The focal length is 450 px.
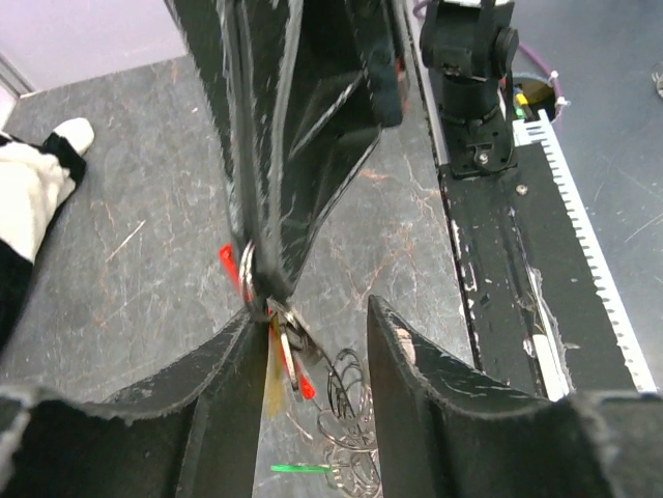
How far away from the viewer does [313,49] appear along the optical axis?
5.66 inches

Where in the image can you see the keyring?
(247, 272)

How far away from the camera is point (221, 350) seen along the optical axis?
9.9 cm

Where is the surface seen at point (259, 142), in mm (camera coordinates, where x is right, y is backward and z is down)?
(-19, -115, -27)

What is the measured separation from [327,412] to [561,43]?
1.742 feet

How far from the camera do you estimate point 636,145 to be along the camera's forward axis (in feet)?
1.534

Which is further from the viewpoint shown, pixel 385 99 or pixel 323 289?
pixel 323 289

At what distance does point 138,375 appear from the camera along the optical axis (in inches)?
17.97

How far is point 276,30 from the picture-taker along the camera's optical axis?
0.113 metres

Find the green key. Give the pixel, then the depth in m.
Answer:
(300,470), 0.377 m

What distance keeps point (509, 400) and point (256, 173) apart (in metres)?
0.078

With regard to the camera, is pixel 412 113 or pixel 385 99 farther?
pixel 412 113

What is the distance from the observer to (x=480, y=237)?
0.454 metres

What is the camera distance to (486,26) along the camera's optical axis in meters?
0.404

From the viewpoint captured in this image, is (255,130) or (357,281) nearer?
(255,130)

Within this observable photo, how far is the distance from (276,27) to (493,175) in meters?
0.419

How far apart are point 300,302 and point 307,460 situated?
0.149 meters

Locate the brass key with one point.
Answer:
[275,365]

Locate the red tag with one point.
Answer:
(303, 387)

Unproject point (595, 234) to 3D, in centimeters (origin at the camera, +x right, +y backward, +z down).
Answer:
(25.0, -42.7, -1.3)

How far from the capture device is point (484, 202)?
0.473 metres
